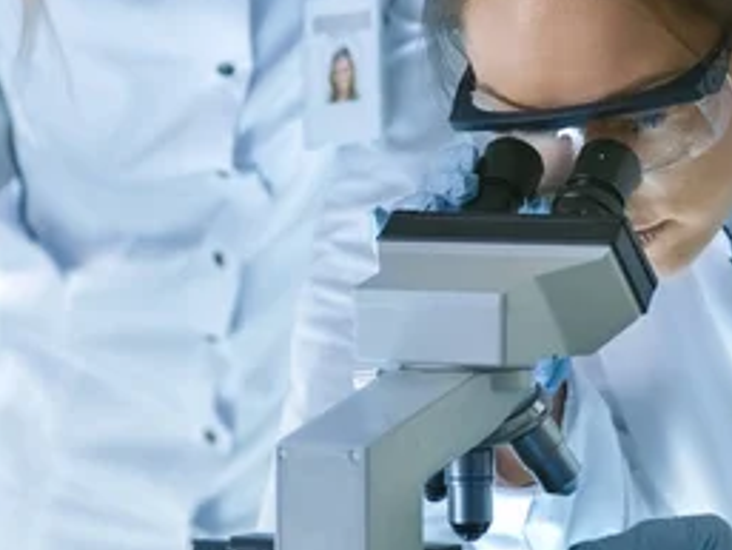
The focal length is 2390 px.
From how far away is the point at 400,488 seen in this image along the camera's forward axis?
1.34 meters

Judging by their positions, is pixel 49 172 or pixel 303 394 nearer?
pixel 303 394

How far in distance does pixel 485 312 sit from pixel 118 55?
4.19 ft

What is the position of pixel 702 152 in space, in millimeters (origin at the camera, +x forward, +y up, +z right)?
(1730, 89, 244)

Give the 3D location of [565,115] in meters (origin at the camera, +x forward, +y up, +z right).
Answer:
(1.59, 0.11, 0.13)

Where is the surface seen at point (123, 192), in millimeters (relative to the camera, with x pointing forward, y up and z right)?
(2684, 92, -270)

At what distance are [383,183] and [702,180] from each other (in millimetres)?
663

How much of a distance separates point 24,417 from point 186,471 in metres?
0.26

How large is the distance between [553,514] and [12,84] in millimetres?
915

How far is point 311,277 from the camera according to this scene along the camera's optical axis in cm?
237

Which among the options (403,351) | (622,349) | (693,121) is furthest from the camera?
(622,349)

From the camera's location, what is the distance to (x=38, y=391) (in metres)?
2.86

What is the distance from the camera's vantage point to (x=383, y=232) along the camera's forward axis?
1.44 m

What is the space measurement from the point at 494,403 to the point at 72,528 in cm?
150

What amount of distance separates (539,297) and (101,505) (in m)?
1.52

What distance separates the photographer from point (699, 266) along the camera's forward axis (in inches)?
80.2

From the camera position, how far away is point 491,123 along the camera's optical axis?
1.63 meters

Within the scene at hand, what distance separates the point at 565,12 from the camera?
1644 mm

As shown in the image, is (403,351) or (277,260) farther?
(277,260)

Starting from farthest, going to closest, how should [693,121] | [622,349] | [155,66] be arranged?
[155,66] → [622,349] → [693,121]

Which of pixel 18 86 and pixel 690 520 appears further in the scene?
pixel 18 86

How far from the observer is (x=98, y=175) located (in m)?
2.68

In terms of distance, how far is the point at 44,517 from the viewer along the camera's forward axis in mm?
2859
